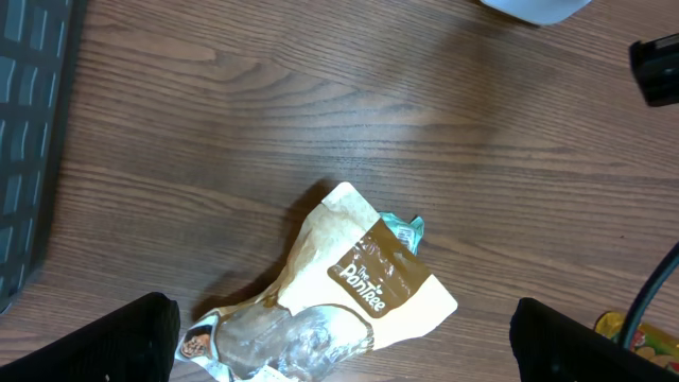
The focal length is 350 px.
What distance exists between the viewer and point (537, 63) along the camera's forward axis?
1.133 feet

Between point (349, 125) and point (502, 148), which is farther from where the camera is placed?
point (502, 148)

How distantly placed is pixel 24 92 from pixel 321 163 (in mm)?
216

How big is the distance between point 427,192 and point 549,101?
0.159 metres

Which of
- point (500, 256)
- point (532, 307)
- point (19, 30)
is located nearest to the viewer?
point (532, 307)

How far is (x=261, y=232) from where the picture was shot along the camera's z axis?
1.076ft

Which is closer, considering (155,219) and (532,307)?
(532,307)

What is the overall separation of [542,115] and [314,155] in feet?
0.786

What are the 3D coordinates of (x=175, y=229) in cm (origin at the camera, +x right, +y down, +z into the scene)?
(-15.2, 3.5, 31.6)

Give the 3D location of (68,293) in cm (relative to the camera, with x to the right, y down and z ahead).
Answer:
(-24.8, 9.2, 30.9)

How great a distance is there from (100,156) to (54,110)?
0.050 meters

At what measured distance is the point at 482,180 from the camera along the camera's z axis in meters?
0.354

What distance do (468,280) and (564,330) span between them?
1.028ft

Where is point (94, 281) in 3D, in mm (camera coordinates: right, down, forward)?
(-225, 82, 311)

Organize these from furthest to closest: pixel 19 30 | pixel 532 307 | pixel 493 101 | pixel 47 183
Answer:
pixel 493 101 > pixel 47 183 > pixel 19 30 > pixel 532 307

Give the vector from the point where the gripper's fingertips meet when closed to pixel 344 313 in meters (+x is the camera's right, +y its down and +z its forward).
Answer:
(0.004, 0.072, 0.205)

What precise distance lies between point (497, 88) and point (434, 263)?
7.41 inches

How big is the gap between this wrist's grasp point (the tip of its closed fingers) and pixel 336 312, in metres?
0.216

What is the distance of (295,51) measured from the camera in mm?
310

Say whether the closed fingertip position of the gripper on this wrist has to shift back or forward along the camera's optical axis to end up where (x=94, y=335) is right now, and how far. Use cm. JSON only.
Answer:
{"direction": "back", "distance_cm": 2.7}

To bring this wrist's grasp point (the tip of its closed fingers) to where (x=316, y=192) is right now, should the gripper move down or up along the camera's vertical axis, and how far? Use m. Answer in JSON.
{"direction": "up", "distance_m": 0.033}

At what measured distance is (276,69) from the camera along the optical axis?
0.310 metres

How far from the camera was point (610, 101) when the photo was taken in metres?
0.364

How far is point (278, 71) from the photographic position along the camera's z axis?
1.017ft

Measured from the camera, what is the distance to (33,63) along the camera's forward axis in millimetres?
219

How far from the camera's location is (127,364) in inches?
3.16

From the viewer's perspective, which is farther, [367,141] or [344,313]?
[367,141]
